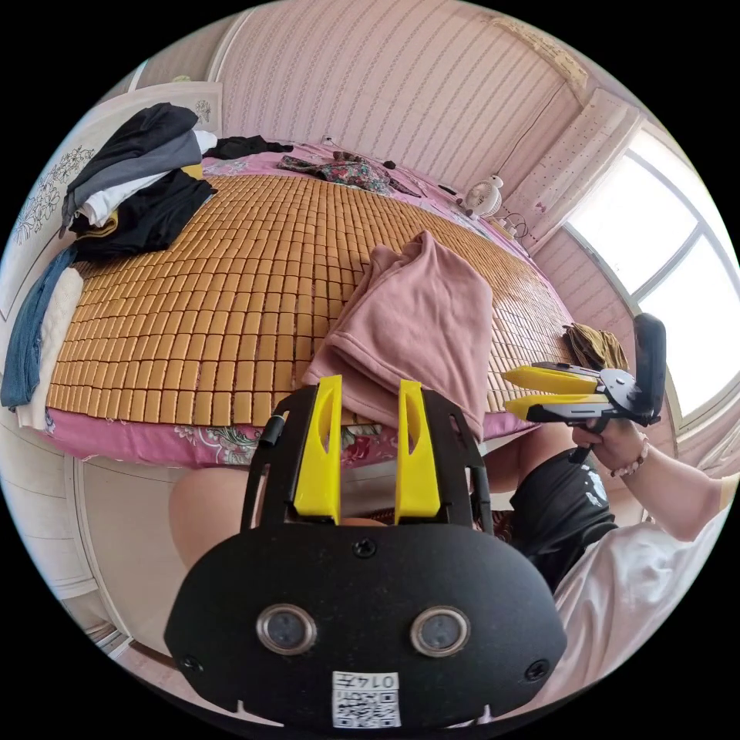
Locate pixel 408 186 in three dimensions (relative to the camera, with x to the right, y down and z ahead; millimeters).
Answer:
(198, -1088, 943)

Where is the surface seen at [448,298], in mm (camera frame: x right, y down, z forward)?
(122, -127, 327)

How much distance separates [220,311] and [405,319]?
0.28 metres

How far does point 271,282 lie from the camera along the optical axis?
0.32 m

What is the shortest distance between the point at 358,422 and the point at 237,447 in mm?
157

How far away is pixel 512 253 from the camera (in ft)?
3.30

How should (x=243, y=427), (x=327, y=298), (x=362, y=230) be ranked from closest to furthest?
(x=243, y=427), (x=327, y=298), (x=362, y=230)

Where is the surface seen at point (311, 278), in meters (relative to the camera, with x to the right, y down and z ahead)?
(-0.113, -0.176, 0.357)

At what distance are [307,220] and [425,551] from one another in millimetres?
615

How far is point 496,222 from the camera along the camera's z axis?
115.7cm

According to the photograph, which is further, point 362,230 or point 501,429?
point 362,230

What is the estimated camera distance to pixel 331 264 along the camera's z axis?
39.2 centimetres

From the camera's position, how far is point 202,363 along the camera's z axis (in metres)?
0.23

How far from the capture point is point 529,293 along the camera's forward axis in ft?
2.53

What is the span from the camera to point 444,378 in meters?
0.27

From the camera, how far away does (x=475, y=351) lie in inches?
12.31

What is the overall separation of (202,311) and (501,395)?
54.8cm

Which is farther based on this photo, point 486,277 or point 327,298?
point 486,277

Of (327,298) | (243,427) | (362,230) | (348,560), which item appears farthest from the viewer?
(362,230)

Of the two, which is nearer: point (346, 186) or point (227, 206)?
point (227, 206)

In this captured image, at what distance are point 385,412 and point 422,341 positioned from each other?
0.349ft

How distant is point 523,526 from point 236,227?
0.85 m

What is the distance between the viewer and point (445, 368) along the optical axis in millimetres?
281
